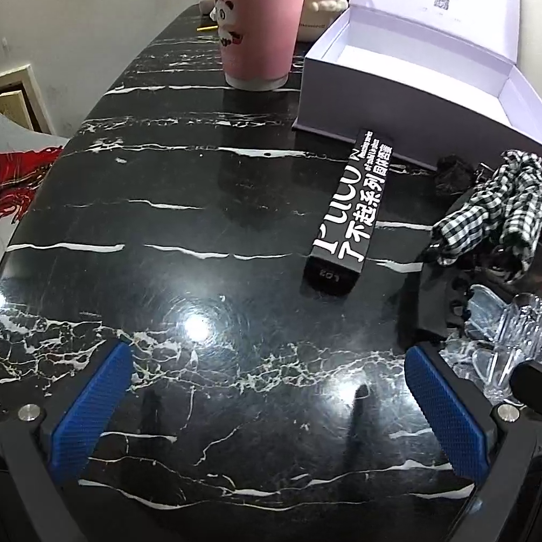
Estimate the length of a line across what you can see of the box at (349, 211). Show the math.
True span ≈ 2.5 cm
Edge pixels: (329, 204), (375, 220)
Span in pixels = √((375 - 329)² + (220 - 204)²) = 49 px
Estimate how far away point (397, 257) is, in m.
0.172
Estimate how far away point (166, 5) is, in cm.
51.0
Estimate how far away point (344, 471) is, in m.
0.109
